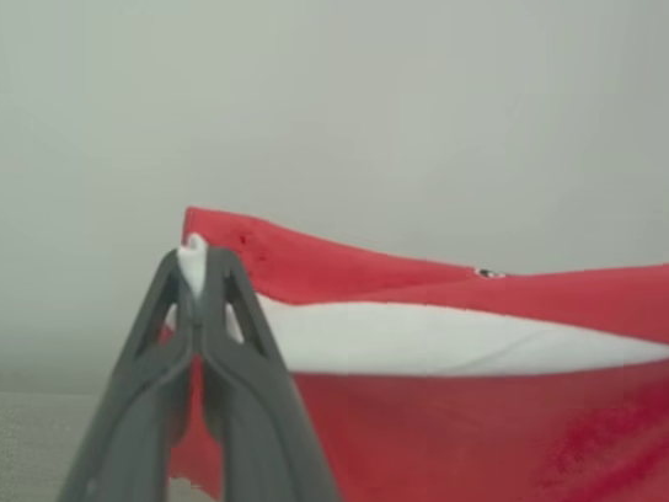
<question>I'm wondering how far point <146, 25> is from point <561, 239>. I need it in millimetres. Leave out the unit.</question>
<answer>473</answer>
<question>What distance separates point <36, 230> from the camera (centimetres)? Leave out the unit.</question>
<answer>42.3</answer>
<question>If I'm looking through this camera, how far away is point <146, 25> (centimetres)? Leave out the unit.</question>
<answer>37.4</answer>
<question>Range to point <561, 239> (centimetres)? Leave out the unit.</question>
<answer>67.1</answer>
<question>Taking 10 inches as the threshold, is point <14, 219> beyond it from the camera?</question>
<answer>Yes</answer>
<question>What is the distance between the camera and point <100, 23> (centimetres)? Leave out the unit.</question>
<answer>36.1</answer>
